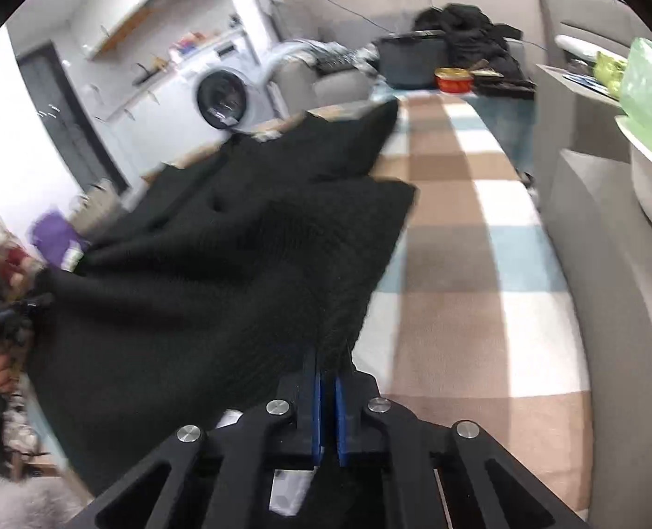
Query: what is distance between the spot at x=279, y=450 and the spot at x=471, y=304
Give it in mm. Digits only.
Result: 144
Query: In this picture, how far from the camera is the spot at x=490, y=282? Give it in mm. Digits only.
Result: 167
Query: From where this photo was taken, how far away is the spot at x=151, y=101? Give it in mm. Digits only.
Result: 2123
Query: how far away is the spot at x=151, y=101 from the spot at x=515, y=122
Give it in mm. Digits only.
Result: 2992
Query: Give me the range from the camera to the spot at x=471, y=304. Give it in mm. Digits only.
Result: 161
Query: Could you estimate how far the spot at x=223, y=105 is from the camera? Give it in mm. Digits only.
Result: 2076
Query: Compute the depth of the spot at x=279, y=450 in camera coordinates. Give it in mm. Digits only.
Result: 64
